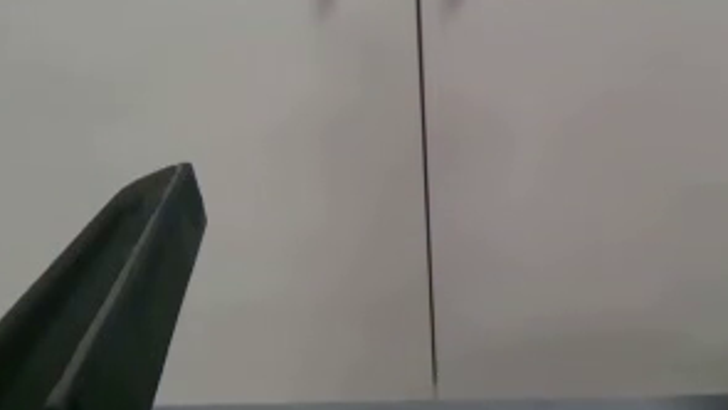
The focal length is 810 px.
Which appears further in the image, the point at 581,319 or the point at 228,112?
the point at 581,319

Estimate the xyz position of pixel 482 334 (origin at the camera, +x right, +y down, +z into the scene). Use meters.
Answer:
(0.110, 0.120, 0.737)

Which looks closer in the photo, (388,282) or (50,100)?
(50,100)

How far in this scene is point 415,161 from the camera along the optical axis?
60.7 centimetres

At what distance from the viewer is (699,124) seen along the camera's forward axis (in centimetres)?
56.9

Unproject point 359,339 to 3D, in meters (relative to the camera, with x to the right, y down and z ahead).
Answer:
(-0.004, 0.124, 0.743)

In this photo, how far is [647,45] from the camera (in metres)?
0.53

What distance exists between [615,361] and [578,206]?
0.679 feet

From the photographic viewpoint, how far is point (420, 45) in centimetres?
54.5

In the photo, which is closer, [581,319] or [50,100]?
[50,100]

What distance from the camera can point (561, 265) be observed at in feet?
2.20

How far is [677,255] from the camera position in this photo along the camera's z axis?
655 millimetres

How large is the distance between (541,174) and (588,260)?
0.11 meters

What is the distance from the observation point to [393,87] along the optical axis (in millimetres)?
566

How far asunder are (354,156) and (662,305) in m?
0.31

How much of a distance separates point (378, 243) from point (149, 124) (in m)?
0.20

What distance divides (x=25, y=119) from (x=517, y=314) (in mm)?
426

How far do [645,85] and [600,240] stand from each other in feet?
0.49

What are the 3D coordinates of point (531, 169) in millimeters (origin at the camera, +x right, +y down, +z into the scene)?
(128, -27, 606)

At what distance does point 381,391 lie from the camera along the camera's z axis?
0.79 metres

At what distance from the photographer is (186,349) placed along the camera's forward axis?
75.6cm
